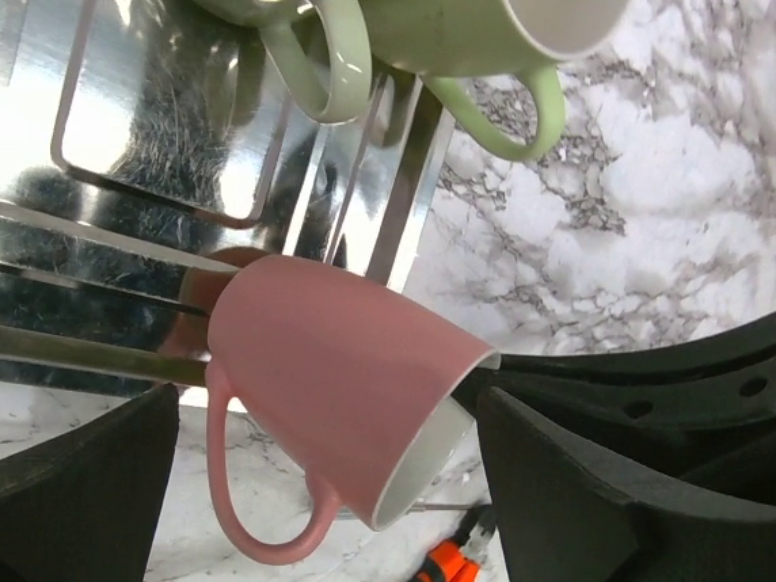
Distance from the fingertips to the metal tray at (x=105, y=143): 14.9 centimetres.
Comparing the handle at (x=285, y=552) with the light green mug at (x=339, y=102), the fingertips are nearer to the handle.
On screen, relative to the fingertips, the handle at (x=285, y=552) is lower.
